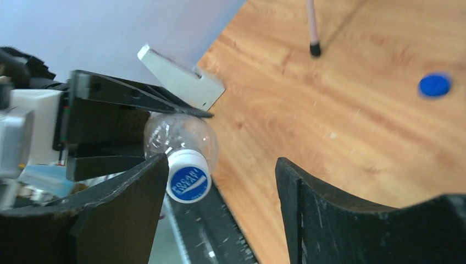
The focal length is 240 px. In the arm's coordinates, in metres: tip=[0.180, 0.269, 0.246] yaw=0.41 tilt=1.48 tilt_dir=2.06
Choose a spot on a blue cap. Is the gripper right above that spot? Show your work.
Blue cap: pixel (436, 82)
Spot straight below the gripper: (344, 221)
Offset right in the picture ≈ 0.150 m
Offset up in the picture ≈ 0.139 m
Picture right, in the arm's axes = (cos(yaw), sin(yaw)) = (cos(0.41), sin(0.41)) = (0.917, 0.399)
Picture up, in the arm's axes = (-sin(yaw), cos(yaw)) = (-0.399, 0.917)
Move = offset right * picture right + offset up * picture up = 0.150 * (0.917, 0.399) + 0.139 * (-0.399, 0.917) = (0.082, 0.187) m
New position = tip + move = (0.180, 0.269) + (0.082, 0.187) = (0.262, 0.456) m
Distance to move = sqrt(0.082^2 + 0.187^2) = 0.204 m
Lined up (within 0.02 m)? 0.204 >= 0.02, so no
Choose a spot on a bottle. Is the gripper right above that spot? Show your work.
Bottle: pixel (180, 136)
Spot straight below the gripper: (344, 221)
Offset right in the picture ≈ -0.042 m
Offset up in the picture ≈ 0.032 m
Picture right, in the arm's axes = (cos(yaw), sin(yaw)) = (cos(0.41), sin(0.41)) = (0.917, 0.399)
Picture up, in the arm's axes = (-sin(yaw), cos(yaw)) = (-0.399, 0.917)
Move = offset right * picture right + offset up * picture up = -0.042 * (0.917, 0.399) + 0.032 * (-0.399, 0.917) = (-0.051, 0.013) m
New position = tip + move = (0.180, 0.269) + (-0.051, 0.013) = (0.129, 0.282) m
Distance to move = sqrt((-0.051)^2 + 0.013^2) = 0.053 m
Lined up (within 0.02 m)? 0.053 >= 0.02, so no
